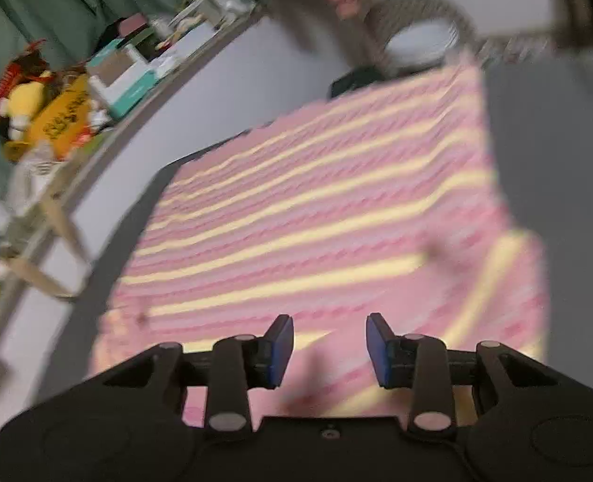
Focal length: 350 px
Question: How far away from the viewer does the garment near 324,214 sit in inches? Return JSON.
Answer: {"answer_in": 12.4}

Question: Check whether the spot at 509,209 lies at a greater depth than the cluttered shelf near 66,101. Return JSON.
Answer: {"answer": false}

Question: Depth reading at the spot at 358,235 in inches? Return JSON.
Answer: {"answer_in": 10.8}

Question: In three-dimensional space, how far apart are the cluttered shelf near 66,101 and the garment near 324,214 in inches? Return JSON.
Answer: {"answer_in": 40.0}

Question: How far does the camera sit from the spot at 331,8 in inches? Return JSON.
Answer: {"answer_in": 49.4}

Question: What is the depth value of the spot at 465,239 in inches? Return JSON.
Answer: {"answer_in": 7.8}

